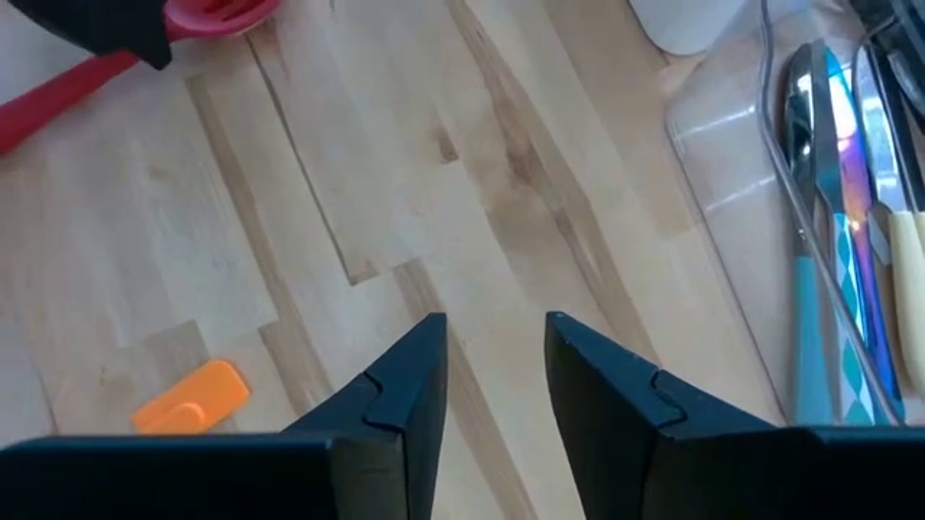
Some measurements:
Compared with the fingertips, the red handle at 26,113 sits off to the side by 25.3 centimetres to the left.
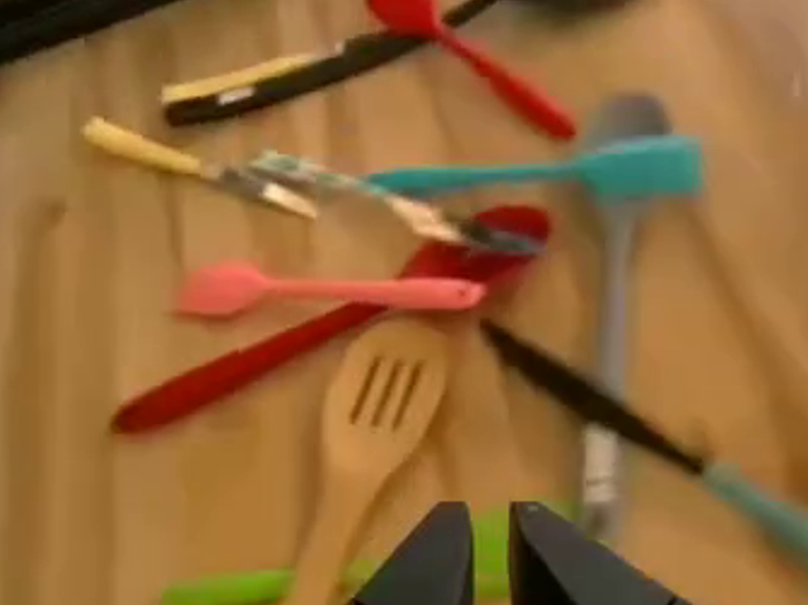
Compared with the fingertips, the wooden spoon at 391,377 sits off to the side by 3.0 centimetres to the left.
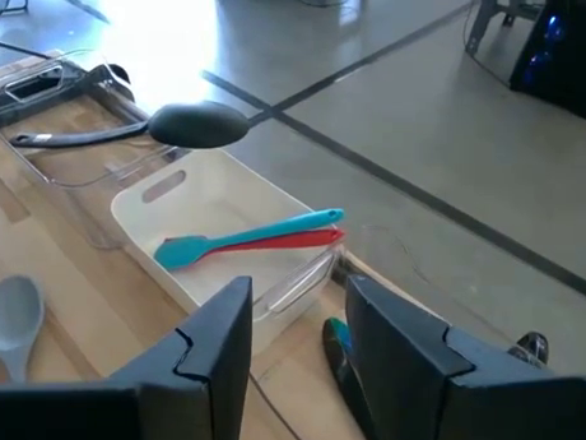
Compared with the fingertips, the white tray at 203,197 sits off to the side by 8.6 centimetres to the left.
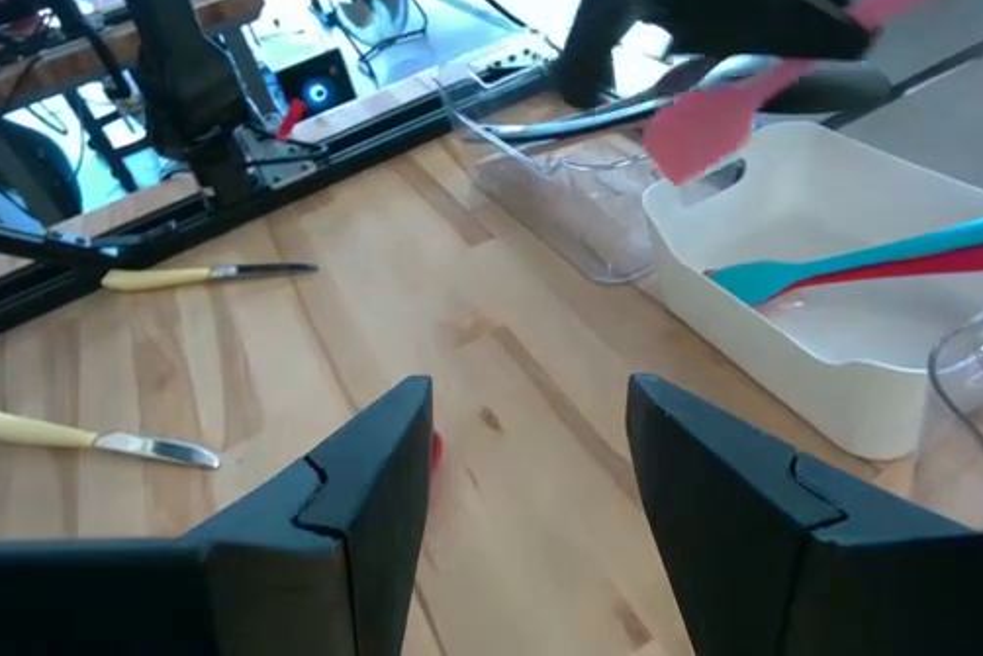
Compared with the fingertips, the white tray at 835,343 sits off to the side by 19.9 centimetres to the right.
